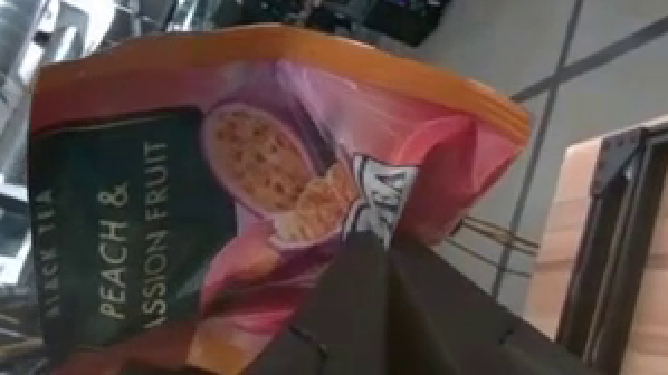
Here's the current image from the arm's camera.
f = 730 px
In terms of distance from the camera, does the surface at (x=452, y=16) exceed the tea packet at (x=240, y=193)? yes
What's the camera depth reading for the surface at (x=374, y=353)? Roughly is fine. roughly 7 cm
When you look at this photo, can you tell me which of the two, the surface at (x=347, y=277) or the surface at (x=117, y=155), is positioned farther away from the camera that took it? the surface at (x=117, y=155)
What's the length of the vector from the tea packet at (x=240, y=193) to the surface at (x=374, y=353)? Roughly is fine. roughly 6 cm
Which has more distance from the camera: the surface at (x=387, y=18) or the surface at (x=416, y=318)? the surface at (x=387, y=18)
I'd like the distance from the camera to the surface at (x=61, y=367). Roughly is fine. roughly 12 cm
